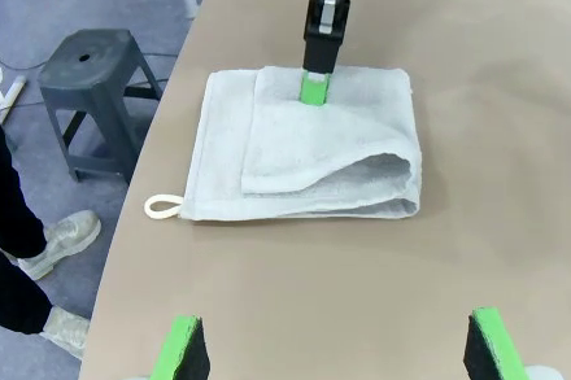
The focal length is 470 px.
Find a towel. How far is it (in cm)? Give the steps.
Position in the image: (275, 154)
Edges: (196, 143), (418, 143)
Size in pixels = 418 − 196 = 222 px
Actual size ≈ 20.1 cm
Depth = focal length × actual size / size in pixels = 470 × 20.1 / 222 = 42.6 cm
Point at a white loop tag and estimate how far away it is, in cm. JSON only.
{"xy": [162, 199], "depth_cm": 38.9}
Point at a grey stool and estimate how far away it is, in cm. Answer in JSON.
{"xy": [85, 77], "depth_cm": 113.4}
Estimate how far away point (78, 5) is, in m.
2.072
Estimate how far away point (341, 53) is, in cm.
50.2
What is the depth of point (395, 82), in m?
0.462
